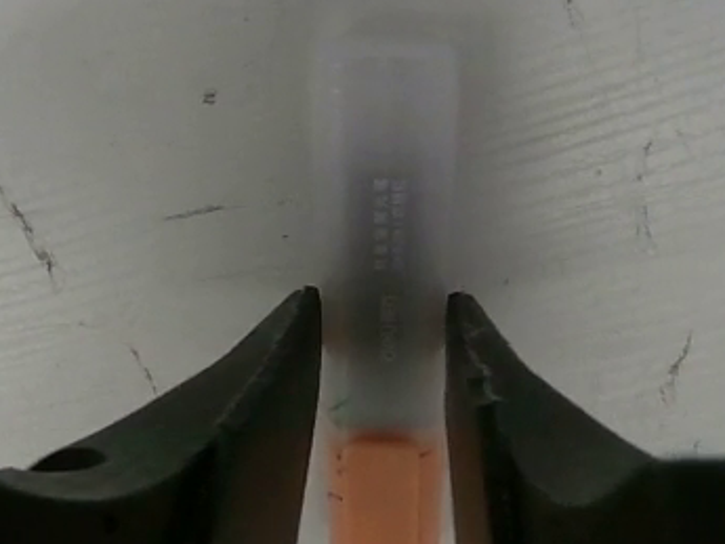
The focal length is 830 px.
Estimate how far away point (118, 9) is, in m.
0.133
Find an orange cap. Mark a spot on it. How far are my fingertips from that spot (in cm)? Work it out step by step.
Where the fingertips would meet: at (381, 314), depth ~ 14.9 cm
Orange cap: at (381, 473), depth ~ 16.1 cm
Ahead = object depth - fingertip depth = 16.1 - 14.9 = 1.2 cm
Right of the fingertips ~ -0.1 cm
Down from the fingertips ~ 3.3 cm
Distance = sqrt(ahead**2 + right**2 + down**2) = sqrt(1.2**2 + (-0.1)**2 + 3.3**2) = 3.5 cm
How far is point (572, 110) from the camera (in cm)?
14.0
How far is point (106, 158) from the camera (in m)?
0.145
